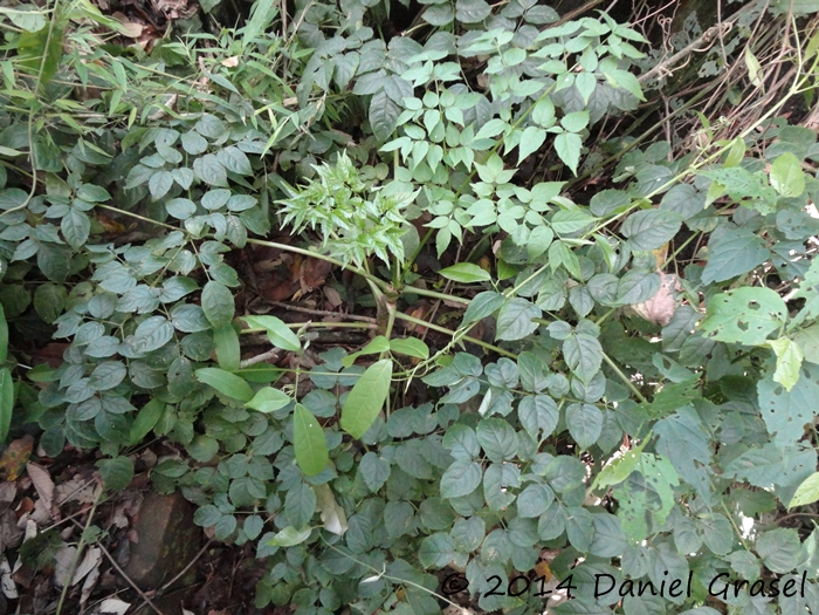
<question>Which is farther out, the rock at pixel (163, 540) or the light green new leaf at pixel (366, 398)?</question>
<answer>That's the rock.</answer>
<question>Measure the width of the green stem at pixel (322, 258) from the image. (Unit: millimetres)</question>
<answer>I'd say 8 mm.</answer>
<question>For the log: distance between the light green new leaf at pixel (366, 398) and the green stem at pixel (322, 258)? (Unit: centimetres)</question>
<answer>Close to 29.7 cm.</answer>
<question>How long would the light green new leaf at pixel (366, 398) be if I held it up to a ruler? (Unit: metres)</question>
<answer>0.101 m end to end.</answer>
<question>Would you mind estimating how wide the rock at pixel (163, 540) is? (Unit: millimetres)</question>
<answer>Best guess: 112 mm.</answer>
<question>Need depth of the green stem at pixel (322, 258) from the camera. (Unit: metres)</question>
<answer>0.903 m or so.</answer>
